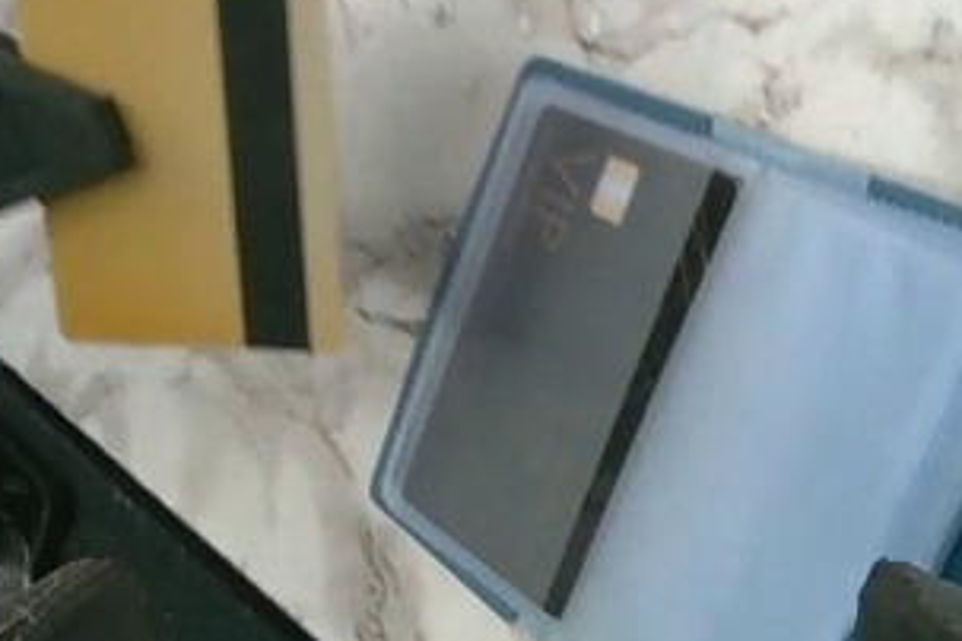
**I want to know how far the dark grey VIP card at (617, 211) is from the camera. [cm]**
About 25.1 centimeters

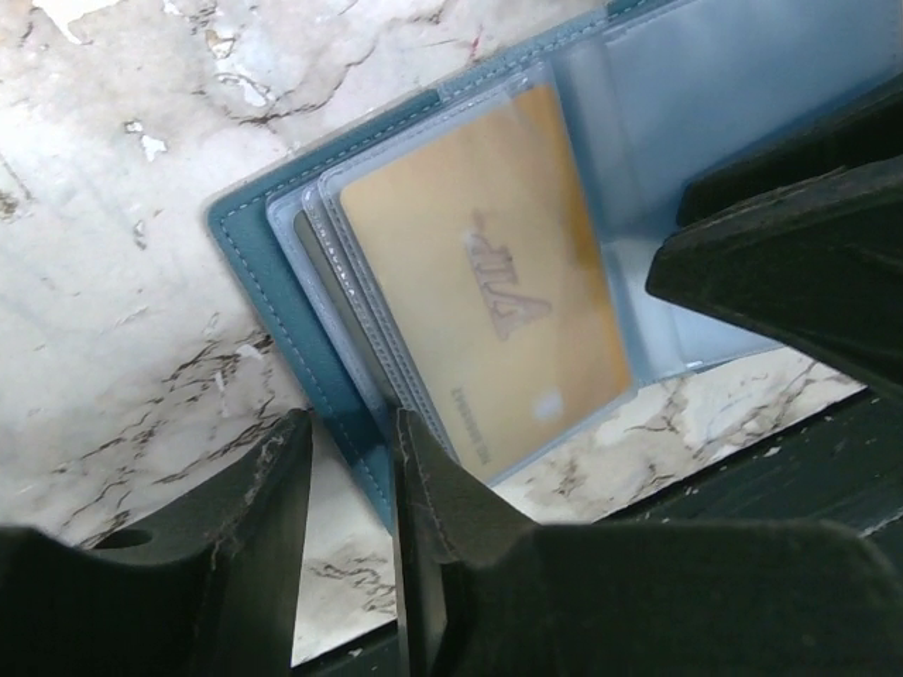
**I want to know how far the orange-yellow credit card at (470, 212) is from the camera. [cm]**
About 14.0 centimeters

